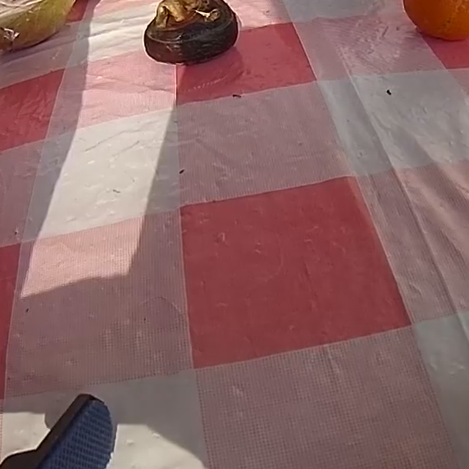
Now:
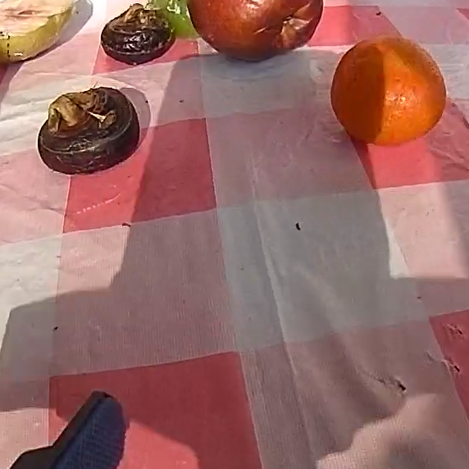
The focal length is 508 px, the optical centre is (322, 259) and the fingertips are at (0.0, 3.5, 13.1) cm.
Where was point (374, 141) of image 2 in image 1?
[442, 34]
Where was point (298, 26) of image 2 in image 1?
out of view
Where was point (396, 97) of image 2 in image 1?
out of view
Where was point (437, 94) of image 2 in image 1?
out of view
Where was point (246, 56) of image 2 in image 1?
out of view
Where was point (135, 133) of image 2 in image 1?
[235, 29]
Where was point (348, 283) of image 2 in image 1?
[438, 130]
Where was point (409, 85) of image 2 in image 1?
out of view
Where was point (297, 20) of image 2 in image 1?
out of view
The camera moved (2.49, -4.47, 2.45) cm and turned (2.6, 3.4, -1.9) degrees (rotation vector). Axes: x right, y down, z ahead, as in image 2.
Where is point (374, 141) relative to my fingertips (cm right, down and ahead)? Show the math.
Match in image 1: (442, 34)
Lens distortion: too large to triangulate
Depth by eye: about 18.8 cm
Right of the camera: about 2.0 cm
Down from the camera: about -4.5 cm
From the fingertips = (right, down, depth) - fingertips = (2.0, -4.5, 18.8) - (0.0, 3.5, 13.1) = (2.0, -8.0, 5.7) cm
Between the fingers? no
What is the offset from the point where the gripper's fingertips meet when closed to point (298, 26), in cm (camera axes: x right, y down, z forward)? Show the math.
Match in image 1: out of view, so can't triangulate
Depth by eye: about 22.1 cm
Right of the camera: about -1.1 cm
Down from the camera: about -11.0 cm
From the fingertips = (right, down, depth) - fingertips = (-1.1, -11.0, 22.1) - (0.0, 3.5, 13.1) = (-1.1, -14.5, 9.0) cm
Between the fingers? no
